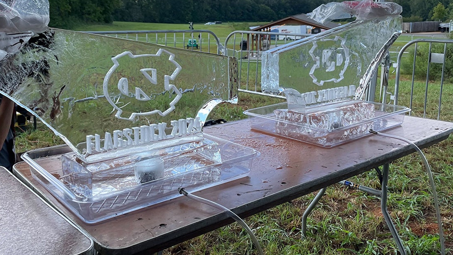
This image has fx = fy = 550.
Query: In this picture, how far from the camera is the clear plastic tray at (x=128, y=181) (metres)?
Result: 1.968 metres from the camera.
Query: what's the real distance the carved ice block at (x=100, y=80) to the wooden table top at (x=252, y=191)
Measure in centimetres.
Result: They're about 68.7 centimetres apart.
